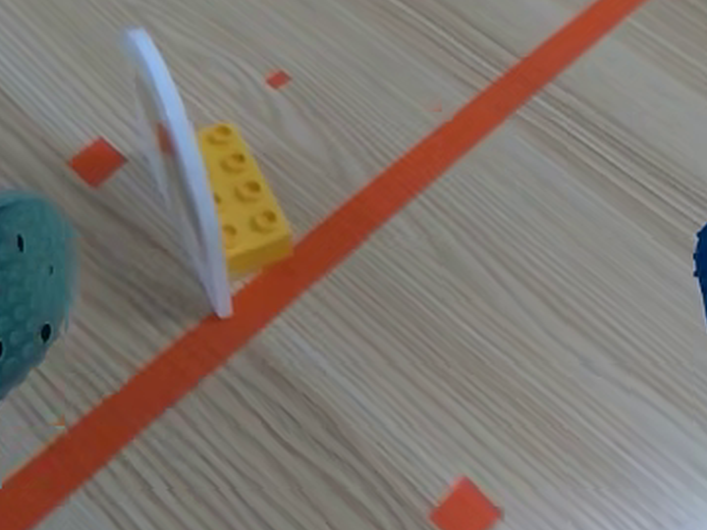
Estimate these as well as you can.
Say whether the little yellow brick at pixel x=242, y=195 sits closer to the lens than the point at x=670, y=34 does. yes
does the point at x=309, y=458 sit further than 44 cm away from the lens no
